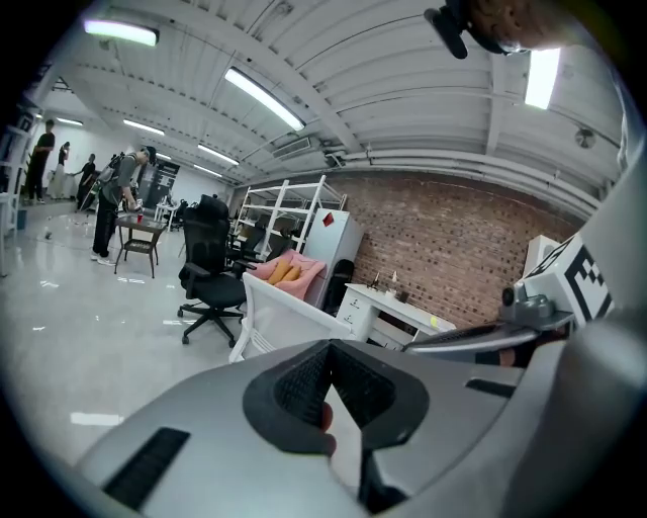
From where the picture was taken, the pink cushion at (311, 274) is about 5.5 ft away.
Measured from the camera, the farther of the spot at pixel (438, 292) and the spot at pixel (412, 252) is the spot at pixel (412, 252).
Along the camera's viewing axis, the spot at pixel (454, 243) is 4.8 ft out.
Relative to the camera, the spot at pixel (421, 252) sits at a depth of 5.6 ft.
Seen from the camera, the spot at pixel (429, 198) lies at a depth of 5.5 ft.
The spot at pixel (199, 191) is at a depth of 15.1 ft.
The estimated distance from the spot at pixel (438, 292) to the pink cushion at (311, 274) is 4.8 ft.
